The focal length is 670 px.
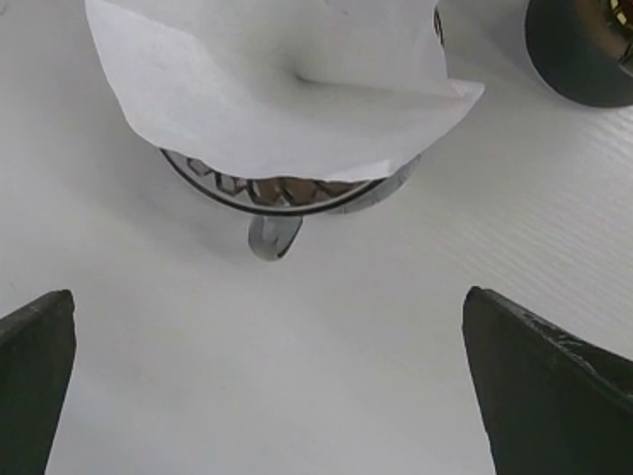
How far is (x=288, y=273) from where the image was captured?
1.314 ft

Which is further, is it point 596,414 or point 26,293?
point 26,293

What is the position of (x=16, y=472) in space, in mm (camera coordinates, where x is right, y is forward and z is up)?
(-52, 112, -41)

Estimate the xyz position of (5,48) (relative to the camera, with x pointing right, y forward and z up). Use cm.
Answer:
(-20.2, 41.7, 12.3)

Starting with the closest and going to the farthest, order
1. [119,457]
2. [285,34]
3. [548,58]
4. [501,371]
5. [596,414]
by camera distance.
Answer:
[596,414] → [501,371] → [285,34] → [548,58] → [119,457]

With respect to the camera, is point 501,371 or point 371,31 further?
point 371,31

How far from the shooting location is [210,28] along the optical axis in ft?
0.827

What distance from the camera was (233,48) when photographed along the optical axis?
0.264m

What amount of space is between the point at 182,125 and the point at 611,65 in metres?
0.214

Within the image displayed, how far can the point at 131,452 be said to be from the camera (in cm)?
42.0

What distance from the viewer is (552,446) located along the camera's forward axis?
0.105 meters

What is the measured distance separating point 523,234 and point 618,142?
7.1cm

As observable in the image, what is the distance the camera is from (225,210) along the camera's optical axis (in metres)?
0.404

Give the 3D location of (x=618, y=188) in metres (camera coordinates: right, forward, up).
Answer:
(0.166, 0.375, 0.027)

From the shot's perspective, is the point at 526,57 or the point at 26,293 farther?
the point at 26,293

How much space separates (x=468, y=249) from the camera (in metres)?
0.387

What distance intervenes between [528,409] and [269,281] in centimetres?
29.6

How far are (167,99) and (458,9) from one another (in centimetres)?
21.6

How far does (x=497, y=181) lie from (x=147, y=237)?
213 mm

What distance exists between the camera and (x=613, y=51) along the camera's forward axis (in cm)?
26.8

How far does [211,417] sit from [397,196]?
17.7cm

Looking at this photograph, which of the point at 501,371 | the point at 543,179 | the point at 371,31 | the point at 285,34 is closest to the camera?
the point at 501,371

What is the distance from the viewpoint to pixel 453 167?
385 mm
